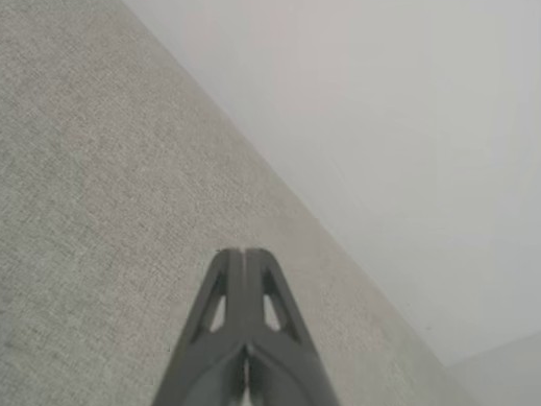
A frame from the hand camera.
If you stretched a string from pixel x=122, y=347 straight to pixel x=112, y=240, how long would it be?
5.1 cm

How far is pixel x=189, y=227 to pixel x=87, y=14?
16.9 cm

distance from camera to pixel x=174, y=266?
26.6 cm

Range to pixel x=112, y=240?
23.8 cm

which is deeper pixel x=122, y=347 or pixel x=189, y=227
Pixel x=189, y=227

Please estimate how far pixel x=198, y=175 lies from pixel x=171, y=5.
29.7 cm

